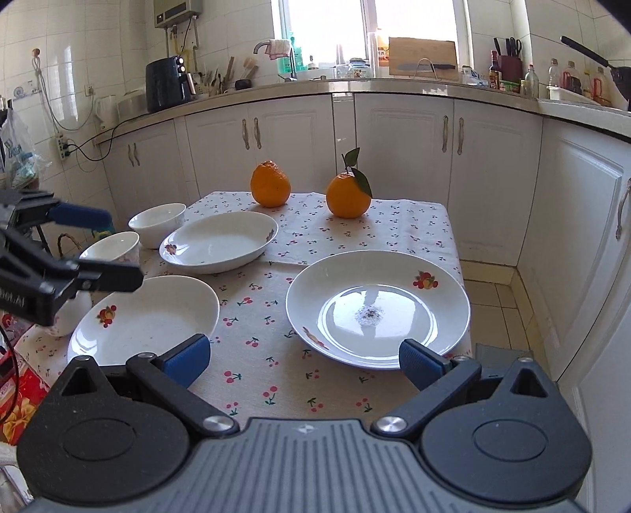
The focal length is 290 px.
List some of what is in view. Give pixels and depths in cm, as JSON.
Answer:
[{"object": "tiled floor", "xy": [493, 300], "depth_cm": 107.0}, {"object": "cherry-print tablecloth", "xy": [272, 375], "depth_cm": 24.6}, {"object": "stained plate", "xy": [379, 310], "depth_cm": 30.0}]

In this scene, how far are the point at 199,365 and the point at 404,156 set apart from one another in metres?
1.120

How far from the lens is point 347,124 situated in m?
1.036

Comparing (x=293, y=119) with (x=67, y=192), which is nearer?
(x=293, y=119)

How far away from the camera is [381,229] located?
477 mm

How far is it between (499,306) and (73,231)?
238.3 cm

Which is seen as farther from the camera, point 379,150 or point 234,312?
point 379,150

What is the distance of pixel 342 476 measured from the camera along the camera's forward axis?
0.042 meters

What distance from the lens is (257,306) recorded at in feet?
1.082

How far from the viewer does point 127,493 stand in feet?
0.104

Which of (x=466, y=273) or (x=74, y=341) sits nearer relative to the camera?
(x=74, y=341)

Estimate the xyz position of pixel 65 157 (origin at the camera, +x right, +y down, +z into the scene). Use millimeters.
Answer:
(-1496, -708, 1267)

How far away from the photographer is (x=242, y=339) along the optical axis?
0.938 ft

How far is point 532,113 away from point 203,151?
1.465 metres

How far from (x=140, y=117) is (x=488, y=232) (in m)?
1.855

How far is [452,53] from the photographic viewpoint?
1026mm

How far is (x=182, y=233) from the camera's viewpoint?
1.499ft

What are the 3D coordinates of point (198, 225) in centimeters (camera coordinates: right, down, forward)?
(-18.3, -7.8, 47.7)
